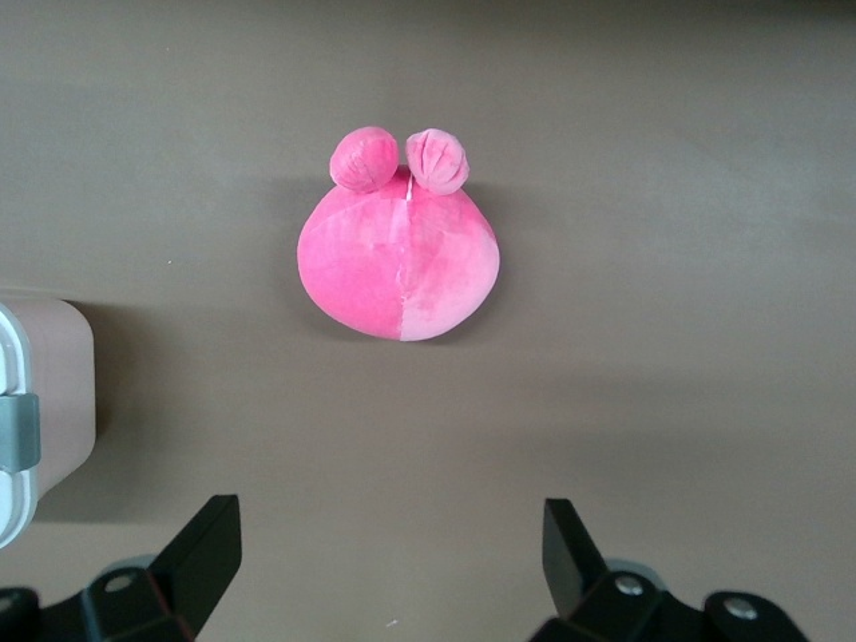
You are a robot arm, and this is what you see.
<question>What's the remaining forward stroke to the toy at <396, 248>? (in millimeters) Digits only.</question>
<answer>278</answer>
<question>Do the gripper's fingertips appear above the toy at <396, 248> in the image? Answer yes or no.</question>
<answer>no</answer>
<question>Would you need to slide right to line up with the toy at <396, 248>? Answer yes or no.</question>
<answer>no</answer>
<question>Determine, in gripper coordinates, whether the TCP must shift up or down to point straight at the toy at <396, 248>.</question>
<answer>up</answer>
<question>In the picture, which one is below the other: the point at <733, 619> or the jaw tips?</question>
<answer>the point at <733, 619></answer>
